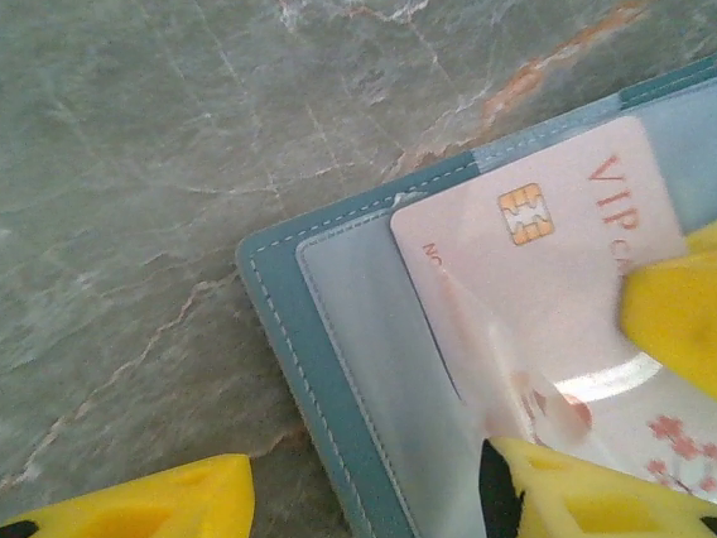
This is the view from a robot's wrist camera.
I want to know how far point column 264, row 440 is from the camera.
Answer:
10.6cm from the camera.
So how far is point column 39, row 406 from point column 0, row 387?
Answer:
About 0.8cm.
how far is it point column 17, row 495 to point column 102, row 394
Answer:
That's roughly 2.5cm.
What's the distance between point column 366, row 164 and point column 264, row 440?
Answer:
6.4cm or so.
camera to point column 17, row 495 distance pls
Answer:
I'd estimate 9.6cm.
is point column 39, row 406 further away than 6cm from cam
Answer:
Yes.
